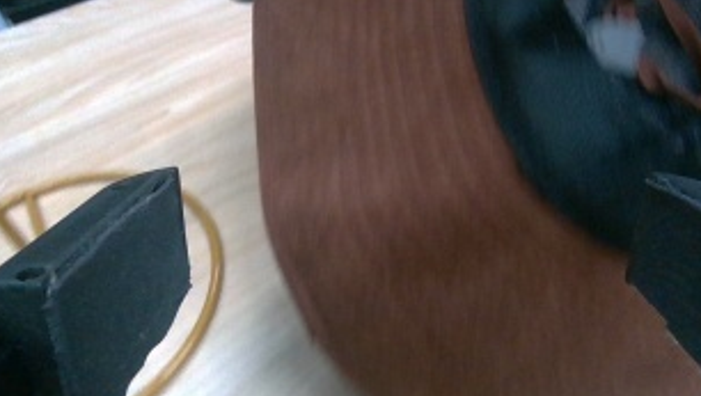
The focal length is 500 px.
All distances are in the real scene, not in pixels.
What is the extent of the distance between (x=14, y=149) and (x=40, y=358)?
0.324 metres

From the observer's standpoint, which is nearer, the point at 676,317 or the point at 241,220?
the point at 676,317

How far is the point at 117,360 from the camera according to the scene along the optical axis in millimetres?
75

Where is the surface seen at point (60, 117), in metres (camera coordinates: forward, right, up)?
(0.347, -0.201, 0.056)

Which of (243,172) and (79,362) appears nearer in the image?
(79,362)

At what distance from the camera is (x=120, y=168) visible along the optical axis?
1.024 feet

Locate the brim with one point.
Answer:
(381, 152)

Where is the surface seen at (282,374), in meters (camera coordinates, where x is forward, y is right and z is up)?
(0.223, -0.030, -0.078)

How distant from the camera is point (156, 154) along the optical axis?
0.318 metres

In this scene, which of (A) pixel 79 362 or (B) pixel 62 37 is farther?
(B) pixel 62 37

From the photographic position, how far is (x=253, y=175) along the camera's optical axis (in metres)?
0.305

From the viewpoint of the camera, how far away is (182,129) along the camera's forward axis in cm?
33.5

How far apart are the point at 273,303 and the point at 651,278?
7.29 inches

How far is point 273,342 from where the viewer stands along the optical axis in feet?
0.764

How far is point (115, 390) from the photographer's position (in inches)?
2.93

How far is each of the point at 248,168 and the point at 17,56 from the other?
244mm

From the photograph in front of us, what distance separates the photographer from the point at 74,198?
0.295 m

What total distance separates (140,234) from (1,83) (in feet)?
1.267
